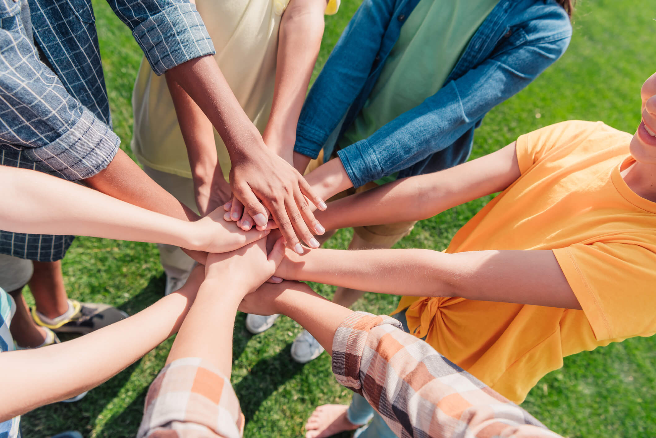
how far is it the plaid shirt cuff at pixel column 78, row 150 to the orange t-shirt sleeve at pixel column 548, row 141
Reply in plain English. Straight line: 0.610 m.
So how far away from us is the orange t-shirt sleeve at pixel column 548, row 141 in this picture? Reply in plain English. Roughly 0.659 m from the viewpoint.
